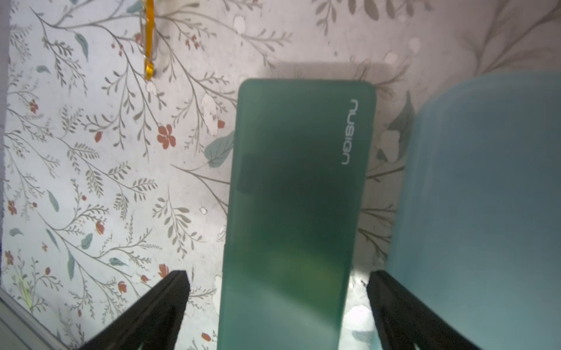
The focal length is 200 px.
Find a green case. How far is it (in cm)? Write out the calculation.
Position in the image: (291, 196)
Endpoints: (228, 210), (357, 221)
Apparent size = √((357 - 228)² + (221 - 210)²) = 129 px
Actual size ≈ 7.3 cm
Depth = focal length · actual size / apparent size = 200 · 7.3 / 129 = 11.3 cm
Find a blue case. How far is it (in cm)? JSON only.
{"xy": [485, 196], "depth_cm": 9.5}
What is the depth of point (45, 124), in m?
0.20
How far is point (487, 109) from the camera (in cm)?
9.3
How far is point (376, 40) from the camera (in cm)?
10.5
